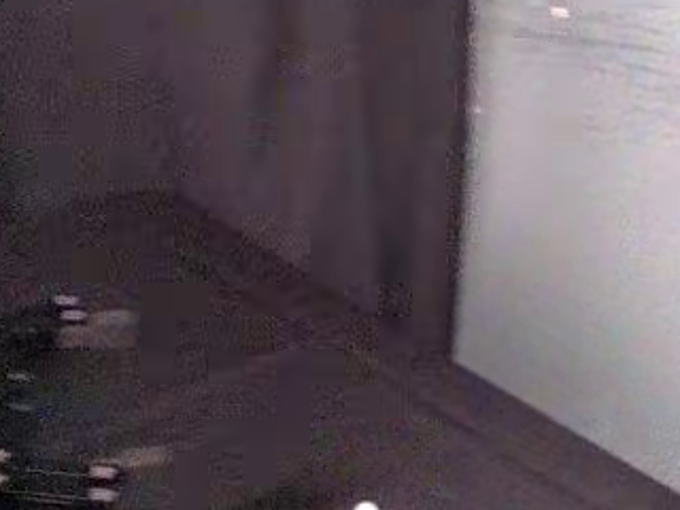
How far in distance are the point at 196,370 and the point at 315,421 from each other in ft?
0.33

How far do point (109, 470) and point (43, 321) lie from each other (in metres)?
0.09

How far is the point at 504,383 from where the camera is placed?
98.7 cm

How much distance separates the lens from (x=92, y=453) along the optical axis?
505mm

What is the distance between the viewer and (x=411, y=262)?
94.8 cm

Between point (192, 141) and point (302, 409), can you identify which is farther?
point (192, 141)

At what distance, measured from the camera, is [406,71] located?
0.86 m

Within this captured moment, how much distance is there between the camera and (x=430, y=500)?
469 mm

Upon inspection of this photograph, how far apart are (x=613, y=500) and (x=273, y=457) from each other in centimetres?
19.4

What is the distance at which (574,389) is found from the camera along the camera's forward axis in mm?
914

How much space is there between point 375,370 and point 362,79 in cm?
39.7

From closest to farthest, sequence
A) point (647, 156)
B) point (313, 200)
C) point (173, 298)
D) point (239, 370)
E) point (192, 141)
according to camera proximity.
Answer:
point (239, 370) → point (173, 298) → point (647, 156) → point (192, 141) → point (313, 200)

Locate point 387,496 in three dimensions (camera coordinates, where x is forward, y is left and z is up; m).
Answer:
(0.472, -0.027, -0.136)

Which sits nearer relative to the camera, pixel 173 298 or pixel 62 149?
pixel 173 298

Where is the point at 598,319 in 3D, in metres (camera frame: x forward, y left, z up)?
(0.861, -0.262, -0.066)

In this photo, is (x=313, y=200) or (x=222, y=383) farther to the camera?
(x=313, y=200)

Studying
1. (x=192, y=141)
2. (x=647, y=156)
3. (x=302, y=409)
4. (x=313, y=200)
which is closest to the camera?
(x=302, y=409)

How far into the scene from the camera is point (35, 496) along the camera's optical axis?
0.33 m

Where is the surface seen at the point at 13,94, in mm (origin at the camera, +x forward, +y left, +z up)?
(753, 299, 147)

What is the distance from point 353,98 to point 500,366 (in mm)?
358

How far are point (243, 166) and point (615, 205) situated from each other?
0.38 m

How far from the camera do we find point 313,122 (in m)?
0.88

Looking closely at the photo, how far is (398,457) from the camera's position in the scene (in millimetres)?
501
